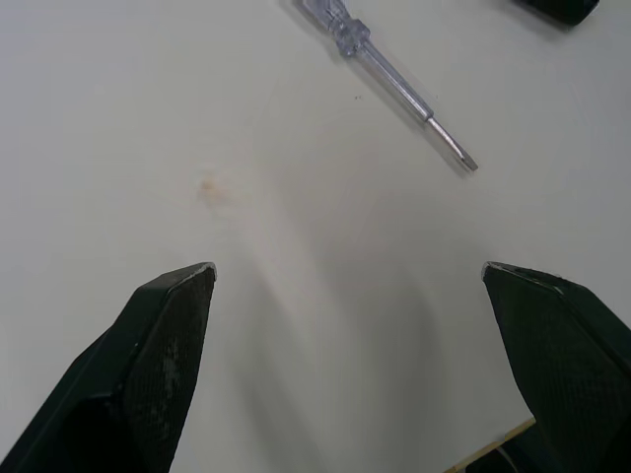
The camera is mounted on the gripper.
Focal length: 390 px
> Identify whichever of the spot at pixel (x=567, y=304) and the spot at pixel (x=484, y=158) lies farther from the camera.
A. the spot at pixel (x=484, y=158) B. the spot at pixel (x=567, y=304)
A
